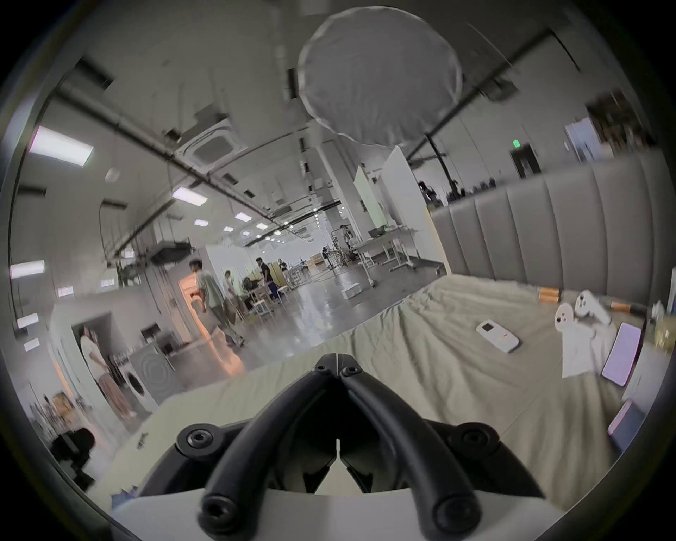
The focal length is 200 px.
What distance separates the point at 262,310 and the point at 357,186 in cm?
373.6

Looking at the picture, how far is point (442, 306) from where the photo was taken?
2.233ft

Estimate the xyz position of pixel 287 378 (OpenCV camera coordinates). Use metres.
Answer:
(-0.214, 0.455, 0.748)

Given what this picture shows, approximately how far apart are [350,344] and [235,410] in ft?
1.908

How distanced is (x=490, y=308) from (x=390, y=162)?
8.784 ft

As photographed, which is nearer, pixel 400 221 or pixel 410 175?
pixel 410 175

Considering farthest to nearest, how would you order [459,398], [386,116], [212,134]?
1. [212,134]
2. [386,116]
3. [459,398]

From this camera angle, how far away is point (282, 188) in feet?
21.862

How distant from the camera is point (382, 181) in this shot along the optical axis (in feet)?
10.731

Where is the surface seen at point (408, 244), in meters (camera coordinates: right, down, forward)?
(1.338, -0.507, 3.656)

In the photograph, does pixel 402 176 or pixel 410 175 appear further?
pixel 402 176

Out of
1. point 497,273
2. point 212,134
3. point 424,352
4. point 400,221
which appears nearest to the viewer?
point 424,352

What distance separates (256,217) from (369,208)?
176.99 inches

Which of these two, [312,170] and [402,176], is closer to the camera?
[402,176]

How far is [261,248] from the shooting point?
685.6 cm

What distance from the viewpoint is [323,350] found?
86.3cm

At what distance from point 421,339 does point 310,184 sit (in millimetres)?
7118

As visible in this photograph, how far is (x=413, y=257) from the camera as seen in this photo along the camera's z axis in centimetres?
367.0

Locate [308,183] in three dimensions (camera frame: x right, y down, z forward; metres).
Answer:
(-1.070, -3.140, 6.735)

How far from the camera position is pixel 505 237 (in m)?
0.517

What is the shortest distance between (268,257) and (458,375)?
23.518 feet

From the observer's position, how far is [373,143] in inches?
39.49

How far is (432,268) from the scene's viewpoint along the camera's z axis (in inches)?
99.01
